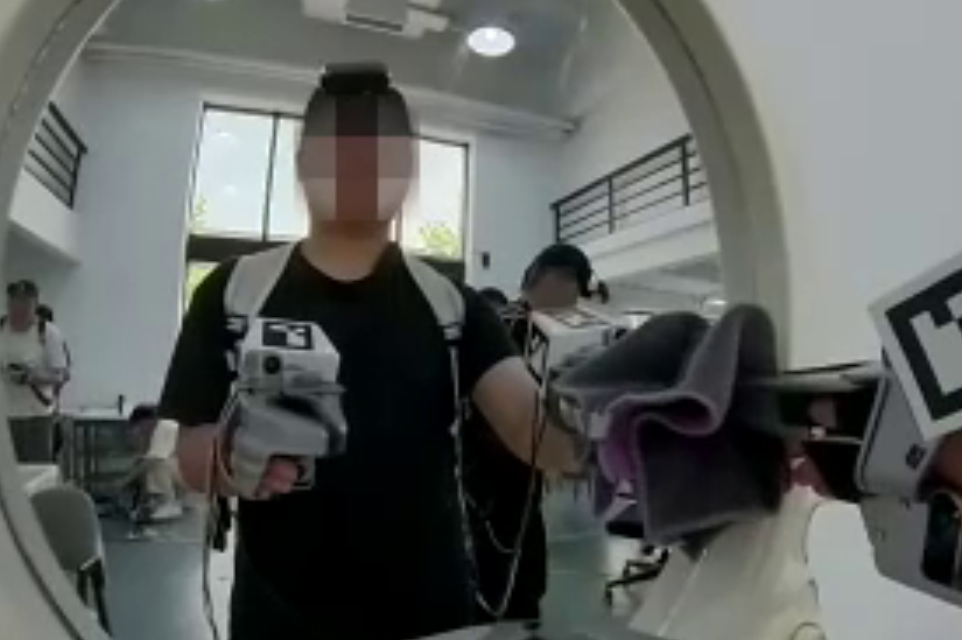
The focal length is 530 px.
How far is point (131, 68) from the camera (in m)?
4.18
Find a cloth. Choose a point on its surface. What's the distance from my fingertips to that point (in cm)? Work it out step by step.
Where the fingertips would meet: at (564, 617), depth ≈ 11.0 cm
Cloth: at (690, 438), depth ≈ 30.0 cm
Forward = object depth - fingertip depth = 30.0 - 11.0 = 19.0 cm
Right of the fingertips ≈ 8.7 cm
Down from the fingertips ≈ -1.6 cm
Total distance = √(forward² + right² + down²) = √(19.0² + 8.7² + (-1.6)²) = 21.0 cm
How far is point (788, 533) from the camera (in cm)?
34.7
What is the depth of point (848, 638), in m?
0.40
